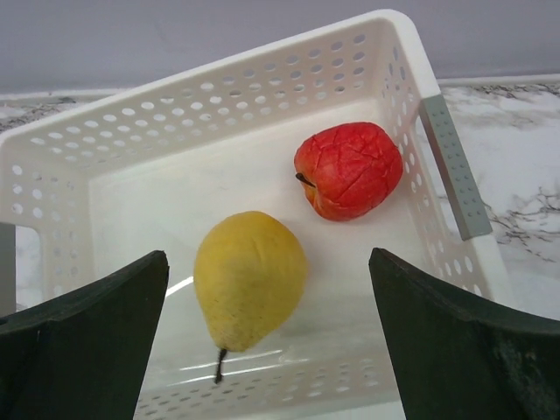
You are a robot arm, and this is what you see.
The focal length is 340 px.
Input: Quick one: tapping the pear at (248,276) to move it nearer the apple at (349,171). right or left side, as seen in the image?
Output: left
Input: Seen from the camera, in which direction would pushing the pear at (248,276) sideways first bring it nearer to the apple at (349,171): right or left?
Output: right
